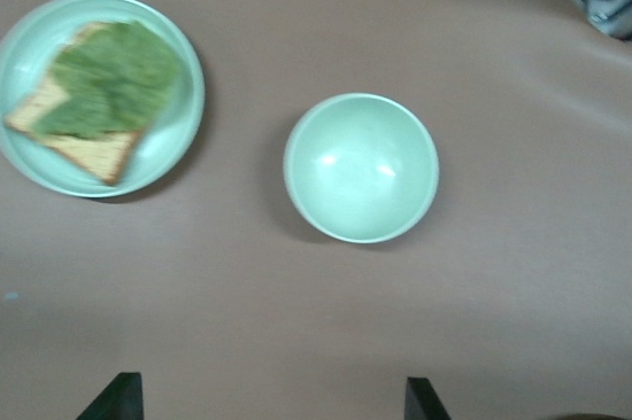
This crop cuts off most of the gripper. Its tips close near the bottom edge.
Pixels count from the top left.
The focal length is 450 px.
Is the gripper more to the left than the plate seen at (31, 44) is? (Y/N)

N.

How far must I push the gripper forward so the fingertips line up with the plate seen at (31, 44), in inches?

11.3

